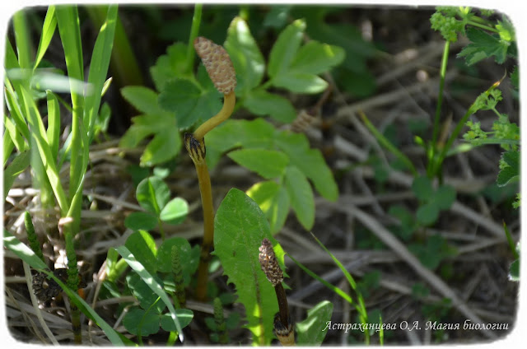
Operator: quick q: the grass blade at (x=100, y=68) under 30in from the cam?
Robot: Yes.
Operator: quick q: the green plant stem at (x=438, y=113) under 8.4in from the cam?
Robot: No.
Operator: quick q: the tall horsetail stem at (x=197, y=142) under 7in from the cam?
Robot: No.
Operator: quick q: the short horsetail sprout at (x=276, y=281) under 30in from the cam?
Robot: Yes.
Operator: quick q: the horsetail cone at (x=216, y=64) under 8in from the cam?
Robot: No.
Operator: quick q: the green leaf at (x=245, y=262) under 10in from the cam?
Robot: No.
